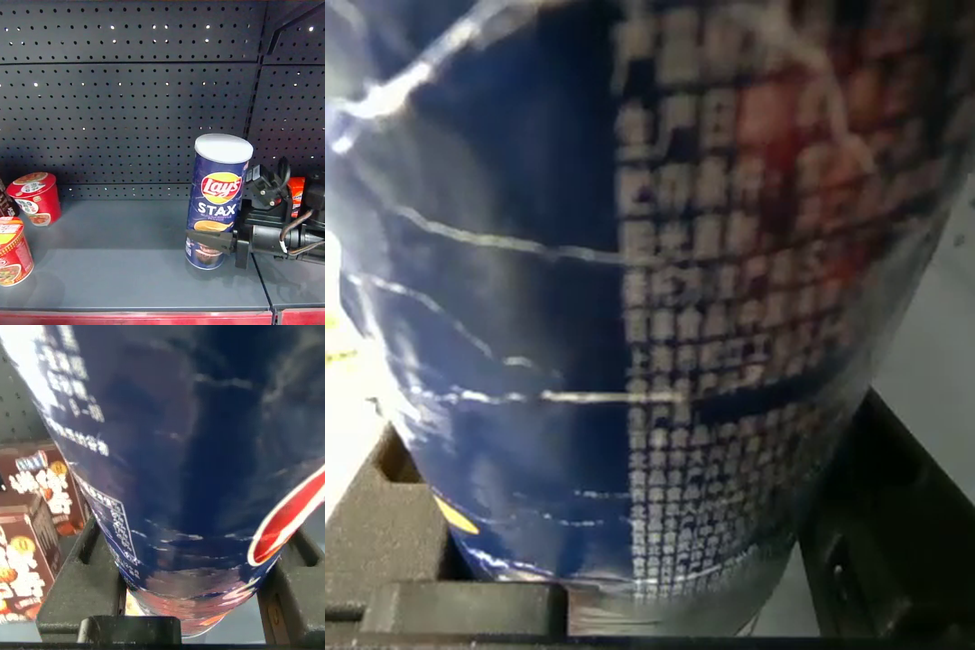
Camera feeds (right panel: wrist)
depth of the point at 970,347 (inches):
12
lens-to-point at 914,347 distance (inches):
13
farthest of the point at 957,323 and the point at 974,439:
point at 957,323
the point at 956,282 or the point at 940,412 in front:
point at 940,412
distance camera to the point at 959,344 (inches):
13
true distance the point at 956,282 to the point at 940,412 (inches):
3
